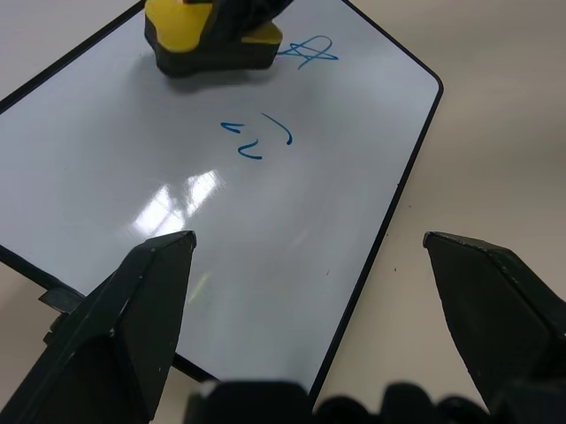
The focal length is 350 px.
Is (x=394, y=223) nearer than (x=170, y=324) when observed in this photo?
No

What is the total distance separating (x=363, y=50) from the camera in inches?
11.24

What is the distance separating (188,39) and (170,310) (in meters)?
0.153

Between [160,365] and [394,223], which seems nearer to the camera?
[160,365]

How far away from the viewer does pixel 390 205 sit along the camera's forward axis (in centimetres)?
23.9

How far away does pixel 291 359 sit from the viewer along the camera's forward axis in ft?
0.583

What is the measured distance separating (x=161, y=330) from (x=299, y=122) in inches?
7.31

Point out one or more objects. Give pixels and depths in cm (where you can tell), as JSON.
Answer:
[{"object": "whiteboard", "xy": [221, 230]}, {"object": "yellow eraser", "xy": [179, 28], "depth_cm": 17.9}]

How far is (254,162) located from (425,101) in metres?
0.175

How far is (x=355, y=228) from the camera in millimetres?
221

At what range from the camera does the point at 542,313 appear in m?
0.062

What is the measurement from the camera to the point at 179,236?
0.094 metres

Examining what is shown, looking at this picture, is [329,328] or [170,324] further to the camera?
[329,328]

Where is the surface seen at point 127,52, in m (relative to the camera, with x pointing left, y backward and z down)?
(0.089, -0.198, -0.092)

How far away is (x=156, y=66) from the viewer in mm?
201

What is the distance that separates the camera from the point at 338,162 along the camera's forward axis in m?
0.236

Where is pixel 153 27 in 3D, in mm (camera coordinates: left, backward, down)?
(67, -178, -96)

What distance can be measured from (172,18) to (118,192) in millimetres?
94
